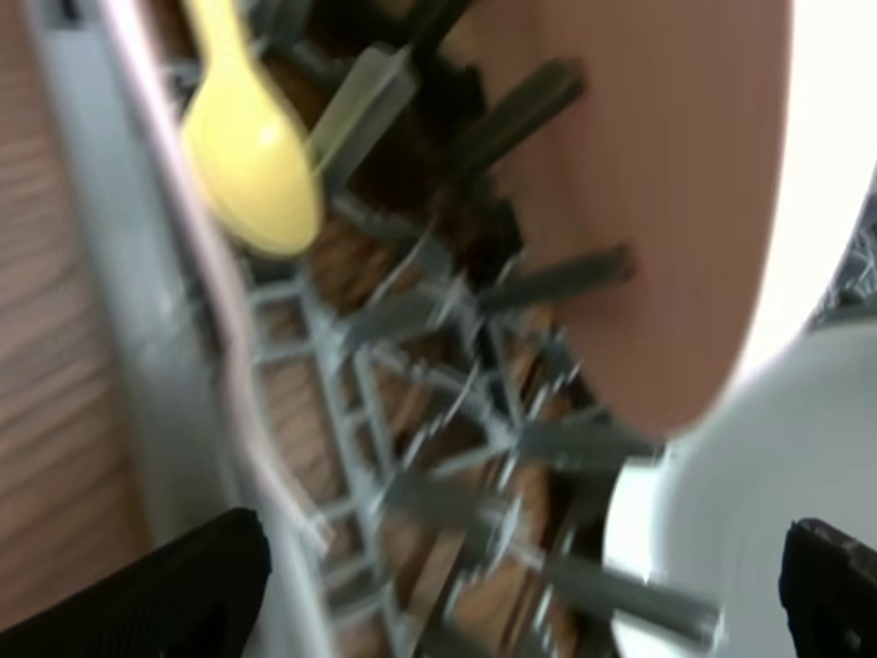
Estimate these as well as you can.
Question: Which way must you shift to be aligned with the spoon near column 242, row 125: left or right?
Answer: Left

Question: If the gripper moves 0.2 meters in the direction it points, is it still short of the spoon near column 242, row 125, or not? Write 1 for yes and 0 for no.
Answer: 0

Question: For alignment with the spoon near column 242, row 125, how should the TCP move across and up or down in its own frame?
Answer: 0.075 meters left; 0.052 meters up

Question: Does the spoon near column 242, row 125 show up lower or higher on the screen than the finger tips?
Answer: Higher

